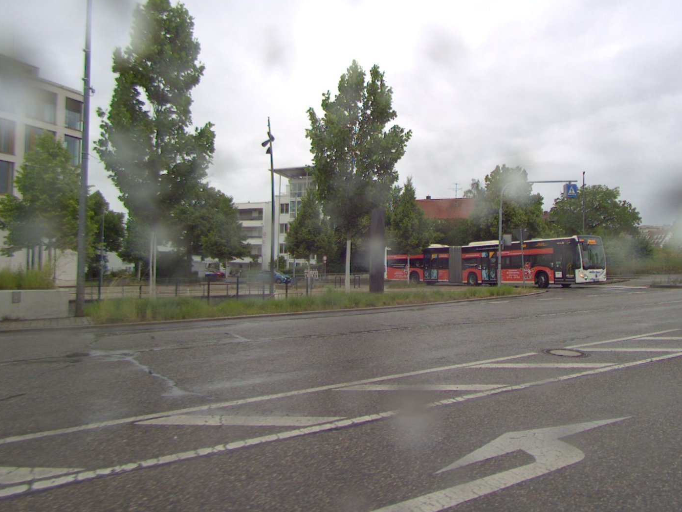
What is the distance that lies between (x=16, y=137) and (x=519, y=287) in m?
41.5

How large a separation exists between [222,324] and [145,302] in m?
2.74

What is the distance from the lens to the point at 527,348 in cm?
737

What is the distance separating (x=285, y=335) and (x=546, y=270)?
2408 cm

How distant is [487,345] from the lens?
308 inches

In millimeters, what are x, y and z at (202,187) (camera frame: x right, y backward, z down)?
(-18838, -66490, -8996)

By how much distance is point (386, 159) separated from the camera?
16246 millimetres

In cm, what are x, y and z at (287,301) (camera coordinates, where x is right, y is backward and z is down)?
(-153, -1401, 125)

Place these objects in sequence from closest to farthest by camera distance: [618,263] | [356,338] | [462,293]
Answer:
[356,338], [462,293], [618,263]

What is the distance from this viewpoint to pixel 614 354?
708cm

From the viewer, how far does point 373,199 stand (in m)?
16.9

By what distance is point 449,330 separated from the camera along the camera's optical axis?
30.9 ft

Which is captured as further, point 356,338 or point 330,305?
point 330,305

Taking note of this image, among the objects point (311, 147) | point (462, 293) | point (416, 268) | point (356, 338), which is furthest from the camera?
point (416, 268)

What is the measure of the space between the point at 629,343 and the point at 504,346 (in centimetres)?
214

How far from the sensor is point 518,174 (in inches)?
1964

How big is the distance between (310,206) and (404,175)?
319 inches

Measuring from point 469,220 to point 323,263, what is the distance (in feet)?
60.2

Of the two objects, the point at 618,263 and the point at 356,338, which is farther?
the point at 618,263

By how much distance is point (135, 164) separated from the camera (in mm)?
11944

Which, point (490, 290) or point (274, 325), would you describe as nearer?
point (274, 325)

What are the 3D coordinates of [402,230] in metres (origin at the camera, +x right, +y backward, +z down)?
(4.39, -34.04, -1.71)

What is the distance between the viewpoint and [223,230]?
42.2 m
